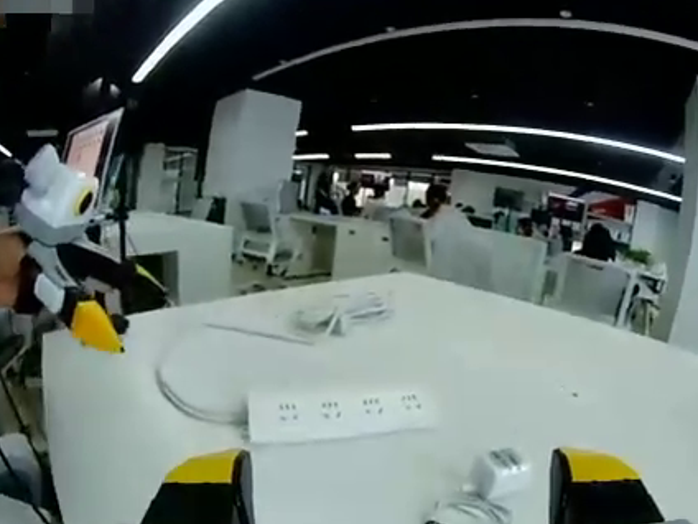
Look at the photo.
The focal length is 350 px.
Q: Please estimate how far the surface at column 400, row 124 lies from the surface at column 330, row 364. Answer in feet.
A: 16.6 feet
Q: What's the extra depth of the surface at column 374, row 131 beyond the surface at column 247, row 437? Answer in feet.
A: 16.5 feet
Q: what's the real distance the surface at column 374, row 131 to the surface at column 341, row 43
Answer in feet.
A: 7.0 feet
Q: How far are the surface at column 628, row 416 and the surface at column 247, row 437 from each other? Answer in feet.
A: 1.7 feet
Q: Distance from camera: which is greater, the surface at column 330, row 364 or the surface at column 341, row 43?
A: the surface at column 341, row 43
